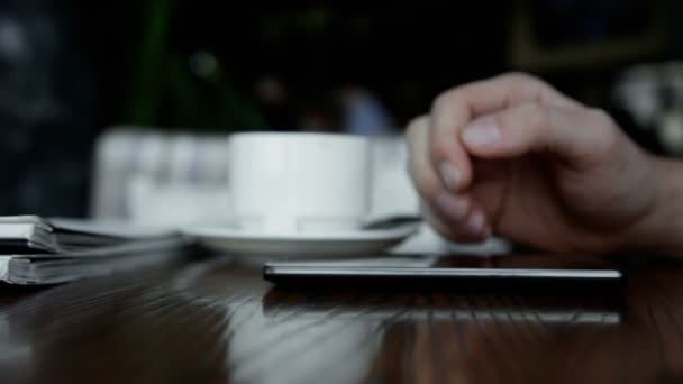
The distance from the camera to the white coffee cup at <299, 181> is 61.9 cm.
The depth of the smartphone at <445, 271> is 45.3 cm.
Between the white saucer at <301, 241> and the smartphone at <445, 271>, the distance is 14.1 cm.
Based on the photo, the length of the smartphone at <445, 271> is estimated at 15.7 cm.
